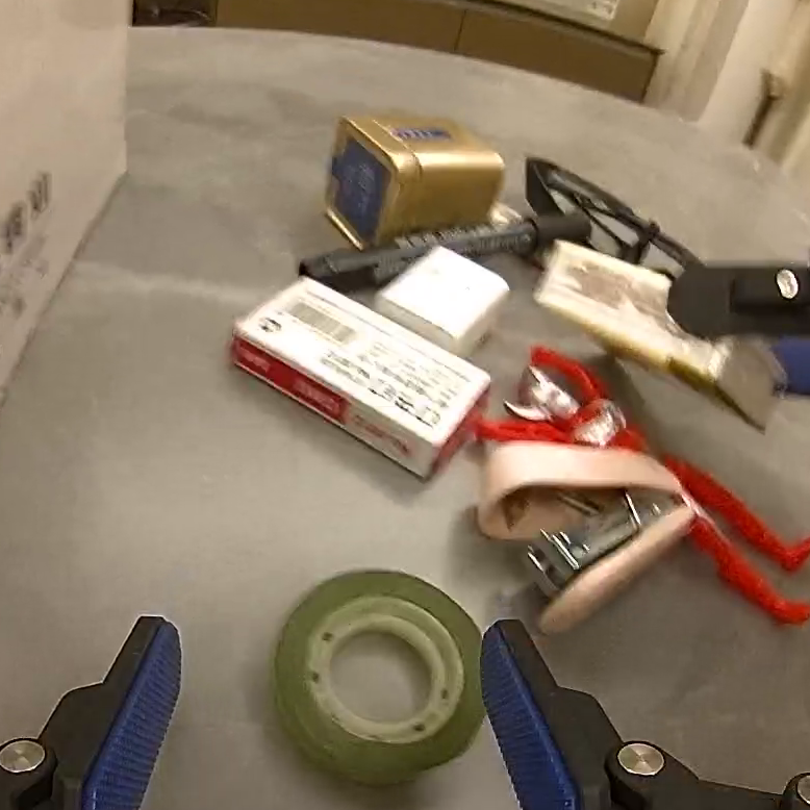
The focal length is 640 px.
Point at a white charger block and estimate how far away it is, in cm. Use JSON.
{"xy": [443, 296], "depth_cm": 19.7}
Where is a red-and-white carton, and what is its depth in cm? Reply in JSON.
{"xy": [364, 379], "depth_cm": 17.4}
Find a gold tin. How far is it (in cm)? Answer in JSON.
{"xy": [411, 176], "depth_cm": 20.9}
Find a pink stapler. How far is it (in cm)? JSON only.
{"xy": [583, 514], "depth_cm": 15.8}
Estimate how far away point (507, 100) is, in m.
0.43
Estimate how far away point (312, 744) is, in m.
0.12
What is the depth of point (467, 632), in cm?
14.1
